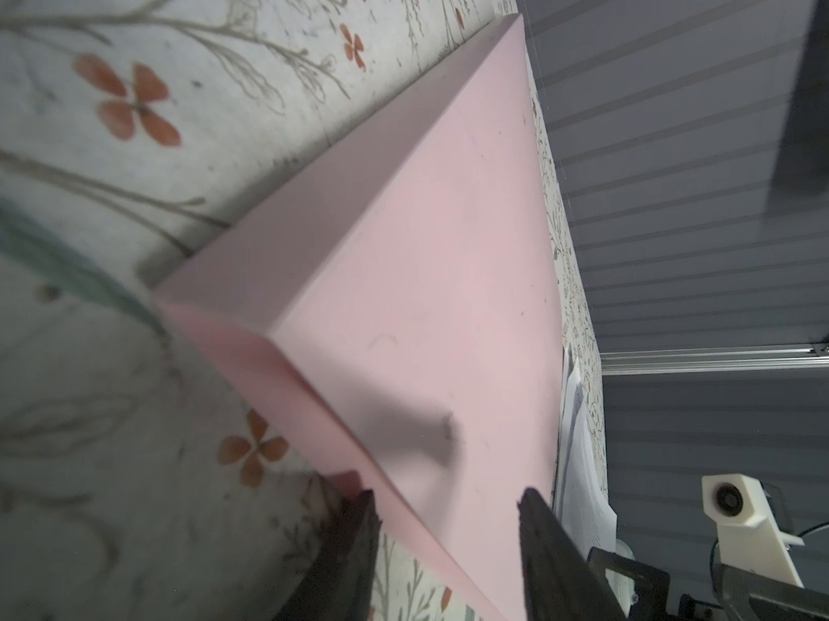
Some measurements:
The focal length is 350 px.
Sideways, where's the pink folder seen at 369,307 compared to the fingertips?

0.6 in left

